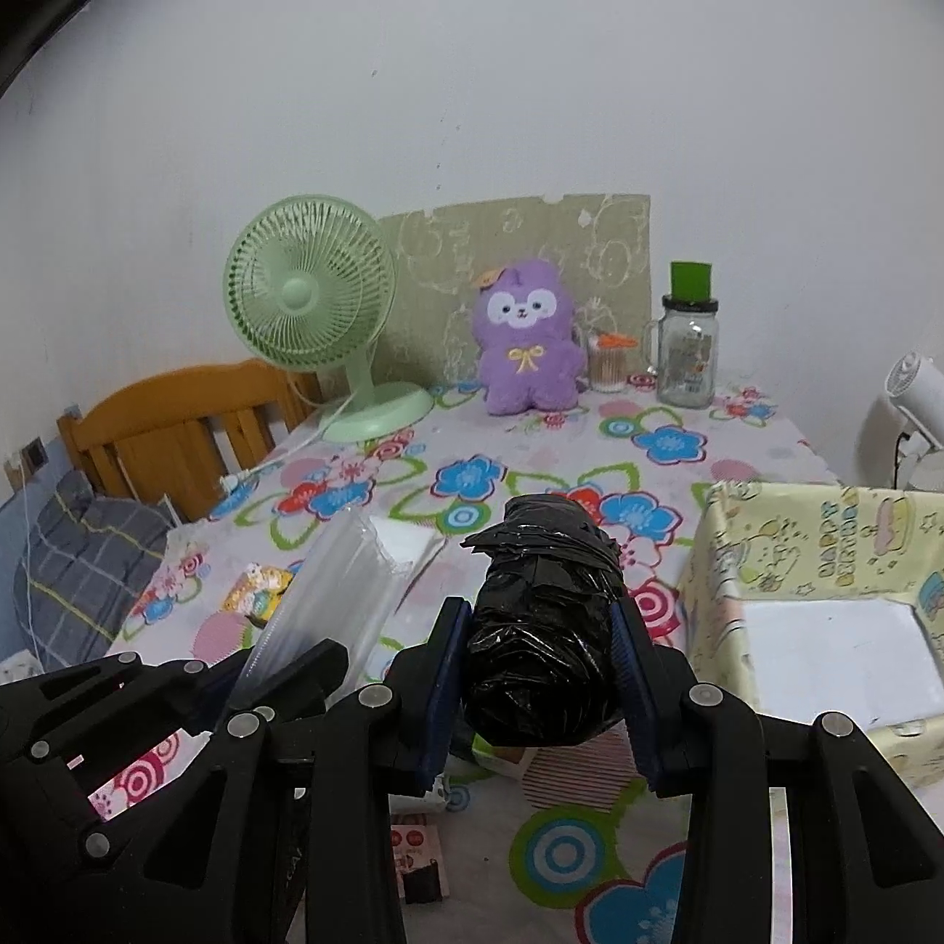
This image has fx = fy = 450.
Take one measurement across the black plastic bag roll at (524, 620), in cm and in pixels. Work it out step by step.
Physical size: about 3.5 cm
Edge pixels: (474, 621), (610, 620)
Apparent size = sqrt((610 - 474)^2 + (621 - 620)^2) = 136 px
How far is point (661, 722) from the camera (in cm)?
7.1
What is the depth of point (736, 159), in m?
0.474
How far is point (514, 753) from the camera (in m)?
0.192
